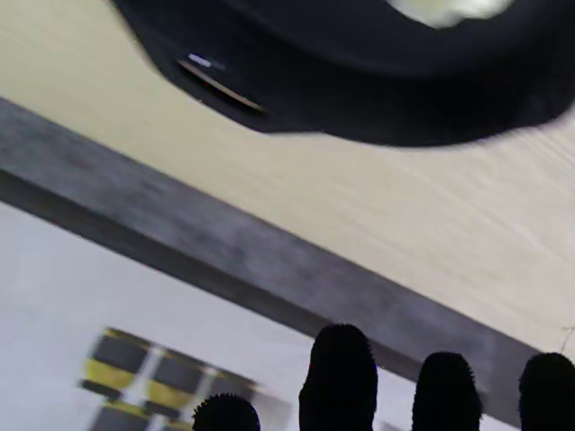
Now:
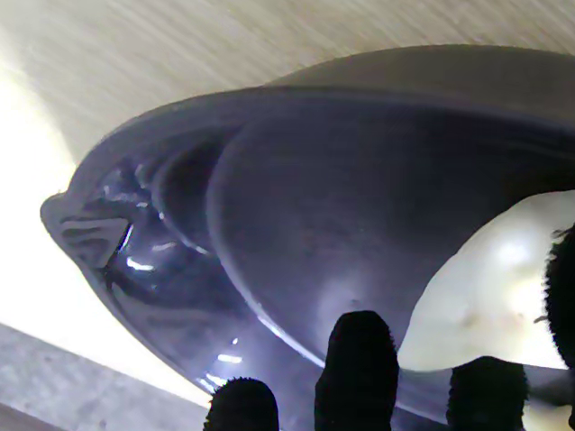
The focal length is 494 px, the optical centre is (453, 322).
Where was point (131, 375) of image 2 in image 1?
[29, 106]
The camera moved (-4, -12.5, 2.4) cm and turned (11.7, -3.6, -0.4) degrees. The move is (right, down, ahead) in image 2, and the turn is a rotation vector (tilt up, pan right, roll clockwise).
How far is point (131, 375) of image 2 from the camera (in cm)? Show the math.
Match in image 1: (29, 106)
Lens distortion: too large to triangulate
Depth by eye ≈ 37.8 cm
